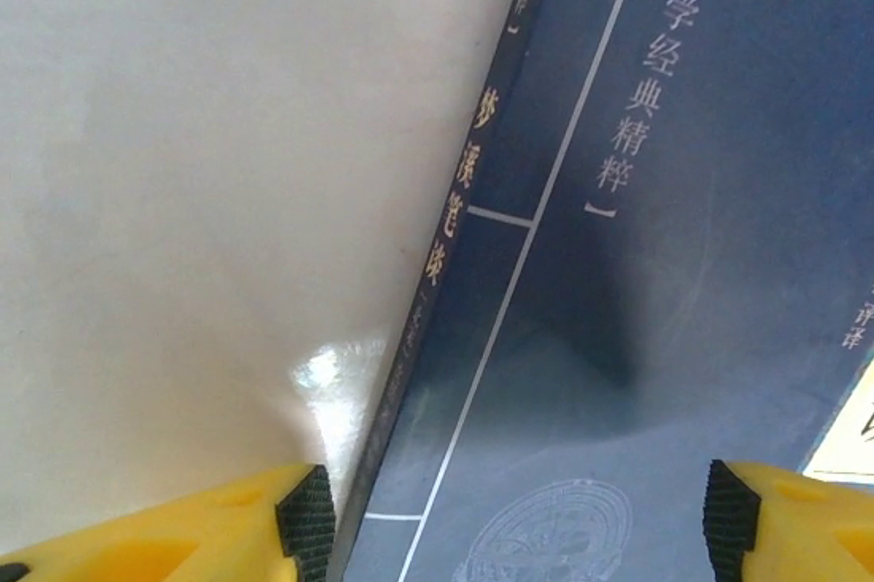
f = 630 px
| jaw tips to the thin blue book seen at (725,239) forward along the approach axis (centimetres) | 2 |
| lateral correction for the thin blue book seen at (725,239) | right |
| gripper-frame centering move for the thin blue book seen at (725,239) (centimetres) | right 3; up 3 |
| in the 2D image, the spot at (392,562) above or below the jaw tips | below |
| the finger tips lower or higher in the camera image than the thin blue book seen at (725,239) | lower |
